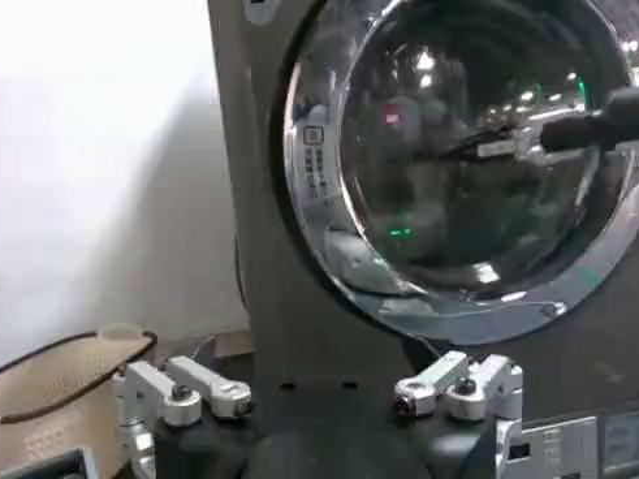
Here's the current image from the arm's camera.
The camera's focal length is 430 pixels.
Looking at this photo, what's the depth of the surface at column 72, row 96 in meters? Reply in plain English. The surface at column 72, row 96 is at a depth of 1.29 m.
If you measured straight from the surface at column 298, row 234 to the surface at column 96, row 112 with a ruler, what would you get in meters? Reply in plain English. Measured in 3D, the distance from the surface at column 298, row 234 to the surface at column 96, row 112 is 1.10 m.
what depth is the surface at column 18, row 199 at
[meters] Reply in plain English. The depth of the surface at column 18, row 199 is 1.29 m.
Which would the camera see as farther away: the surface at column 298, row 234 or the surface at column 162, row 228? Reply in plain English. Of the surface at column 298, row 234 and the surface at column 162, row 228, the one farther from the camera is the surface at column 162, row 228.
